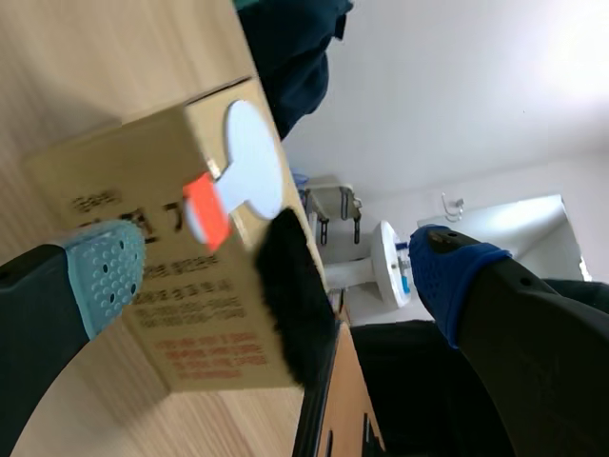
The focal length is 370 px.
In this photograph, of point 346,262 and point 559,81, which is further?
point 346,262

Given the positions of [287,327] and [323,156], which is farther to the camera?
[323,156]

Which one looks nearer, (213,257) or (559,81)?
(213,257)

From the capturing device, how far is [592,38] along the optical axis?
1395 mm

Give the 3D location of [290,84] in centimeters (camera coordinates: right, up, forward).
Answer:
(-3.6, 25.8, 67.5)

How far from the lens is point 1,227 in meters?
0.176

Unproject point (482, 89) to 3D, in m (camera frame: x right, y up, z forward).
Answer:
(0.764, 0.609, 1.633)

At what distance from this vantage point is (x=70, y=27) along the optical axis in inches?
9.45

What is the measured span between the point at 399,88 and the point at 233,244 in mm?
1578

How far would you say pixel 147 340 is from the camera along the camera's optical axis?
0.789ft

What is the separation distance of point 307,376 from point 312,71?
1.970ft

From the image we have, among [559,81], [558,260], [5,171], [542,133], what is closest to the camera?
[5,171]

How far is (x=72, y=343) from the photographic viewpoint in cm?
8.8

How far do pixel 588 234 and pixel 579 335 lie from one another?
2712 mm

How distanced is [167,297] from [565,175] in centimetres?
273.3

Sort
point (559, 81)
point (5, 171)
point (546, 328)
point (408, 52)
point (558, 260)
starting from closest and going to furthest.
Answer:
point (546, 328) < point (5, 171) < point (408, 52) < point (559, 81) < point (558, 260)

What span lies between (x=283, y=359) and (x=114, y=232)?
0.144 meters

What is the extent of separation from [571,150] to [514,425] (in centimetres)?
269.6

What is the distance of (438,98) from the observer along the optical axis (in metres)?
1.675

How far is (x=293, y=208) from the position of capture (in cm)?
25.5

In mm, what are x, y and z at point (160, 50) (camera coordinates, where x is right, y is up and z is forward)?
(-136, 159, 333)

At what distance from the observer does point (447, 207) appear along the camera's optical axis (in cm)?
256.1

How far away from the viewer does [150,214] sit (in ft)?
0.625
